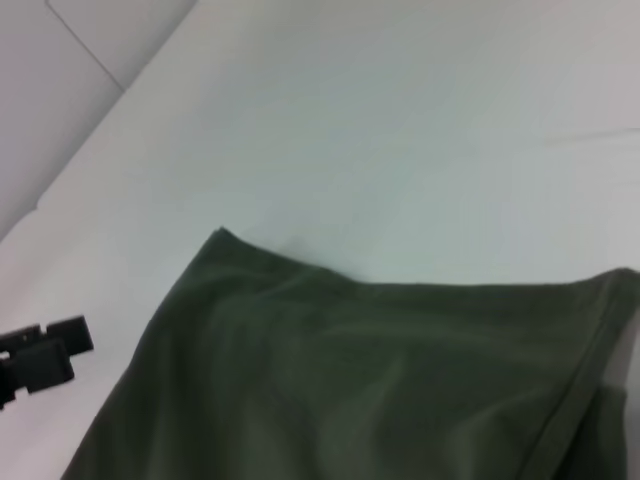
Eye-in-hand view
Question: Looking at this photo, what's the depth of the shirt @ <351, 389>?
(A) 29cm (B) 15cm
Answer: (A)

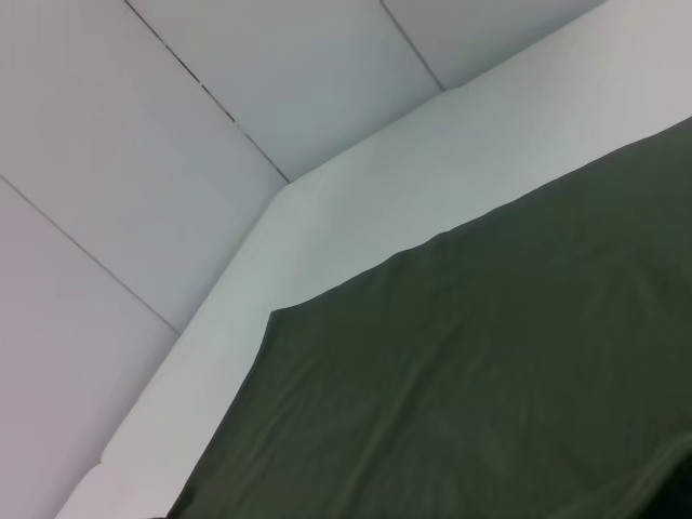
Question: Looking at this photo, what's the depth of the shirt @ <486, 389>?
(A) 44cm (B) 25cm
Answer: (A)

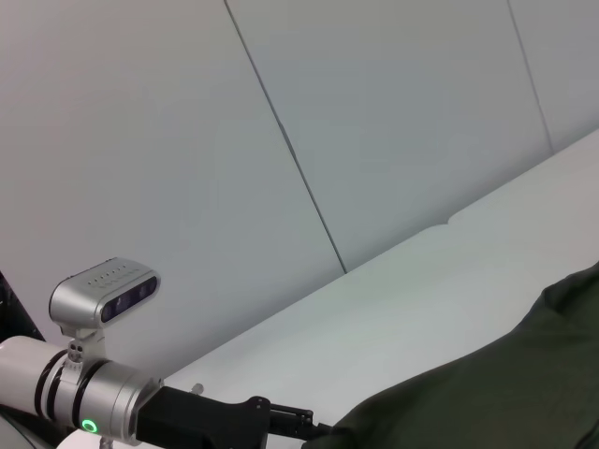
Question: Looking at this photo, what's the depth of the shirt @ <486, 392>?
(A) 16cm (B) 27cm (C) 46cm (D) 76cm
Answer: (C)

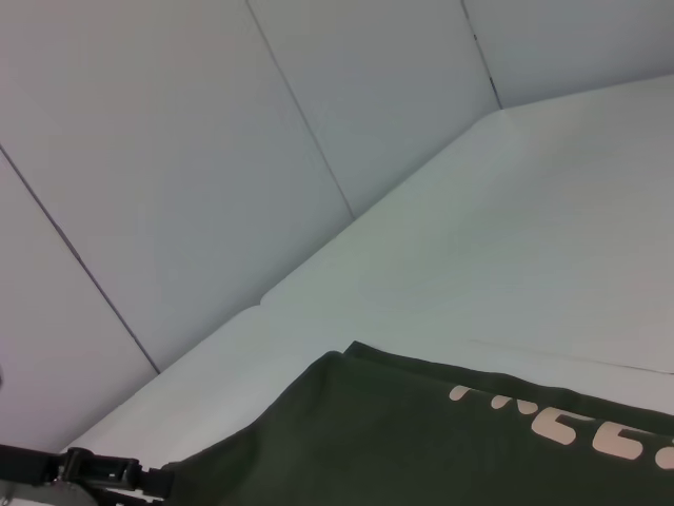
Question: Looking at this photo, what's the depth of the shirt @ <421, 444>?
(A) 48cm (B) 86cm
Answer: (A)

